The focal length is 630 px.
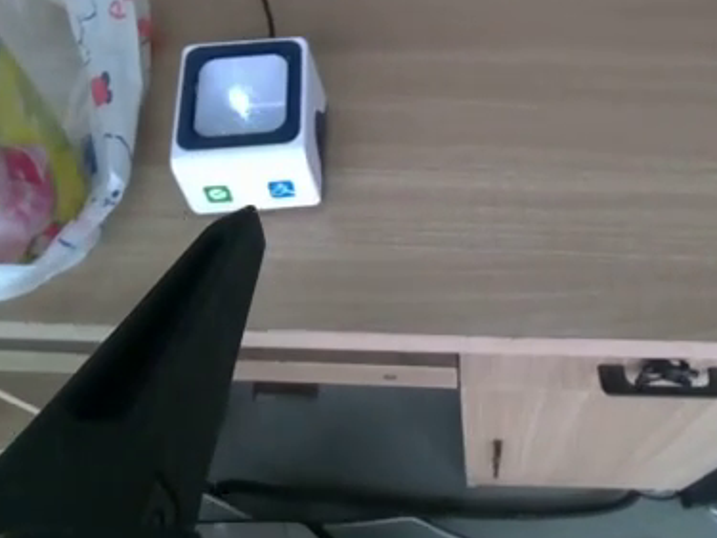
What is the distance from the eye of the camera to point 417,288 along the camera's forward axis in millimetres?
425

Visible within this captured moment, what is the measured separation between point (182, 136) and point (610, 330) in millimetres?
318

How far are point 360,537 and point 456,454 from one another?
0.653ft

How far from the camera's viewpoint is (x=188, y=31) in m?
0.574

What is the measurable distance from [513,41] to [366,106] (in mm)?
147

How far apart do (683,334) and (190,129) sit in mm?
363

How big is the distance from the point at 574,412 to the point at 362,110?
340mm

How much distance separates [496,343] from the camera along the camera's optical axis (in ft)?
1.347

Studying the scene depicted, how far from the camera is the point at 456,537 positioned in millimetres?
1001

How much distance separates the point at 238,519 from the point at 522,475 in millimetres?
479

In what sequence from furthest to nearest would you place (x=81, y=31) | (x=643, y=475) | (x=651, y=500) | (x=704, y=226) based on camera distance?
(x=651, y=500)
(x=643, y=475)
(x=81, y=31)
(x=704, y=226)

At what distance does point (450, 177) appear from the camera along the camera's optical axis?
46.7 cm

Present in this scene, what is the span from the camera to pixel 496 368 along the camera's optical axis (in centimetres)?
49.2

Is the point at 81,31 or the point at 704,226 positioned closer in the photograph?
the point at 704,226

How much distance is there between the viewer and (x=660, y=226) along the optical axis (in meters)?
0.425

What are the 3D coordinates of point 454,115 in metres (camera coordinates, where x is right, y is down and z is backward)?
(0.078, -0.123, -0.495)

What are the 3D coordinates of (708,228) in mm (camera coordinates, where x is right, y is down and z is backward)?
(254, -29, -420)

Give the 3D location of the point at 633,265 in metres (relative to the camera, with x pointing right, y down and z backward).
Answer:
(0.193, -0.003, -0.413)

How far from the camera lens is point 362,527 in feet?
3.371

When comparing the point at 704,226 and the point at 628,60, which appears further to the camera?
the point at 628,60

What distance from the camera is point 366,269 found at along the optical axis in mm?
437

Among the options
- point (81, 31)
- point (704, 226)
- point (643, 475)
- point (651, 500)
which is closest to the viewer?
point (704, 226)

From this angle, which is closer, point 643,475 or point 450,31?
point 450,31
